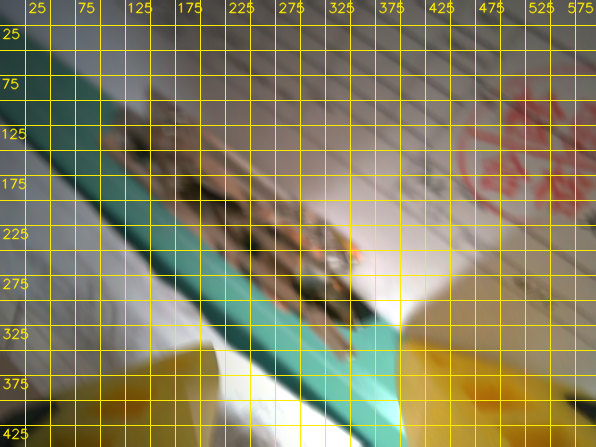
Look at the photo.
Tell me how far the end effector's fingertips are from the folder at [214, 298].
My estimate: 5.7 centimeters.
